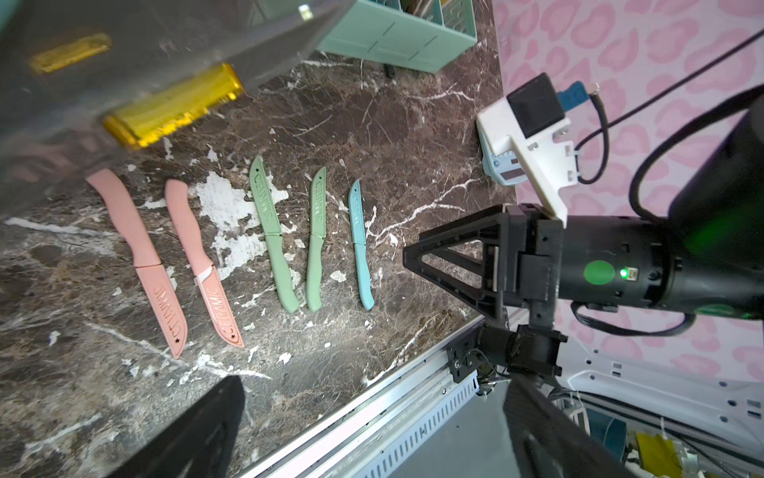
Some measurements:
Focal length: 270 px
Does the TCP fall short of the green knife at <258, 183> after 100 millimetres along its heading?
yes
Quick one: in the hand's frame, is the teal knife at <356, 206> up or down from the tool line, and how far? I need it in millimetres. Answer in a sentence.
Move the gripper 44 millimetres down.
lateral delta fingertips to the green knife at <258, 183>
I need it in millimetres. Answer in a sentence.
That's 127 millimetres to the left.
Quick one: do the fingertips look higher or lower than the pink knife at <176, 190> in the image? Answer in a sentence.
The fingertips are lower in the image.
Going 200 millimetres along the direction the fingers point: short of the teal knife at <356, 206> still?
yes
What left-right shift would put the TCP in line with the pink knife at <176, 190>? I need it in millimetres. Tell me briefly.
Best guess: 187 millimetres to the left.
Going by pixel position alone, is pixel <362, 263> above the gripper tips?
Yes.
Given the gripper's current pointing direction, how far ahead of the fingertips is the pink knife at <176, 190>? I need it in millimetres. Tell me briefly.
About 184 millimetres.
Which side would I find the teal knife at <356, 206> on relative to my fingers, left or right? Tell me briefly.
The teal knife at <356, 206>? left.
